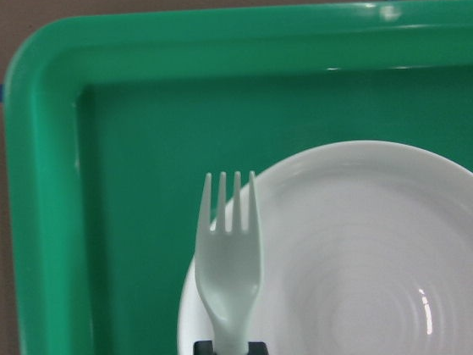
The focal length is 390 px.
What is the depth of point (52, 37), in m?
0.178
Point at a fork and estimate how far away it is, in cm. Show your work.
Location: (228, 263)
Opposite edges: (195, 265), (261, 261)
Span in the image = sqrt((261 - 195)^2 + (265 - 261)^2) = 66 px
Physical span ≈ 2.5 cm
Depth = focal length * physical span / span in the image = 390 * 2.5 / 66 = 14.8 cm
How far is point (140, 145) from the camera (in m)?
0.210
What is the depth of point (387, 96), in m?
0.216
